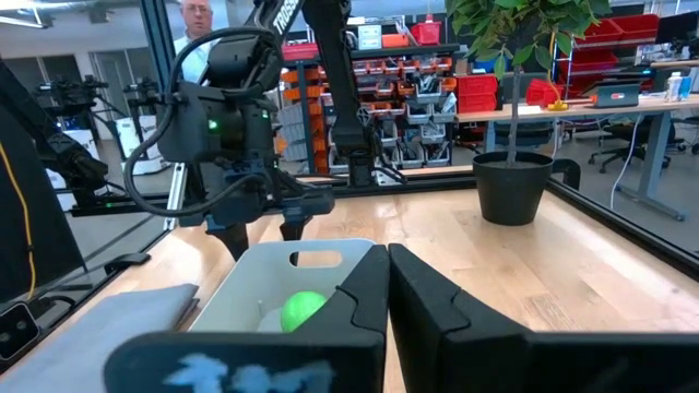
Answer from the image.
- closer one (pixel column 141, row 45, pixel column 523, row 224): pixel column 523, row 224
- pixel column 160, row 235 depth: 639 millimeters
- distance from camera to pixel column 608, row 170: 3212 millimeters
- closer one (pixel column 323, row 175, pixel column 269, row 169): pixel column 269, row 169
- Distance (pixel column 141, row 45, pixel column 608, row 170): 5331 millimeters
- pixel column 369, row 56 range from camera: 2306 millimeters
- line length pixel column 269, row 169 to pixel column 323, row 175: 455 millimeters
